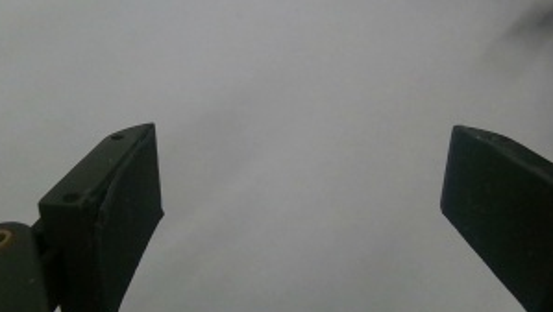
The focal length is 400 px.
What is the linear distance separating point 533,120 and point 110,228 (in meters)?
0.273

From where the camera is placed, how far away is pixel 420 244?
0.203 metres

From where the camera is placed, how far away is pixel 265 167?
0.192 m

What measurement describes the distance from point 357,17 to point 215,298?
0.181m

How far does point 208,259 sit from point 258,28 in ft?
0.415

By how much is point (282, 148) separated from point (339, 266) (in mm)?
61

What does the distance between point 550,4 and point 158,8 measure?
0.969ft

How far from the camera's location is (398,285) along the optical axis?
0.628 ft

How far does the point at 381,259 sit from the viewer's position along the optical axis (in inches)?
7.61

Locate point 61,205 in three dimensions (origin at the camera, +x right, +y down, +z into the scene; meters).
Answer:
(-0.035, 0.008, 0.064)

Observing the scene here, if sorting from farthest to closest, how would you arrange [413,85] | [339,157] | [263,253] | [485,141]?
[413,85], [339,157], [263,253], [485,141]

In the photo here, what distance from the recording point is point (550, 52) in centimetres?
29.1

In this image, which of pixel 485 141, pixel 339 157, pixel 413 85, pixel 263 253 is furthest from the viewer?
pixel 413 85

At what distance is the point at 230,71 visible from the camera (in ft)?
0.673

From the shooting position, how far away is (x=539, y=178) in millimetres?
80

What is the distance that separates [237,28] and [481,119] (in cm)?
15.6

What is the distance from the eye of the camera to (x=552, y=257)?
0.077 metres

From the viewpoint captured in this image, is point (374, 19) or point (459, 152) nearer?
point (459, 152)

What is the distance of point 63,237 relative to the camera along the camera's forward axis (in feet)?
0.213

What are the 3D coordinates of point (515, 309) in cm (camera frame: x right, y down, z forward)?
(11.9, 7.7, 20.6)

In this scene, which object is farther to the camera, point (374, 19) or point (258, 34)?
point (374, 19)

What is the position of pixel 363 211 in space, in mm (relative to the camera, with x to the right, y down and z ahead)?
(42, 27, 200)

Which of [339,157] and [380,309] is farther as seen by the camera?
[339,157]
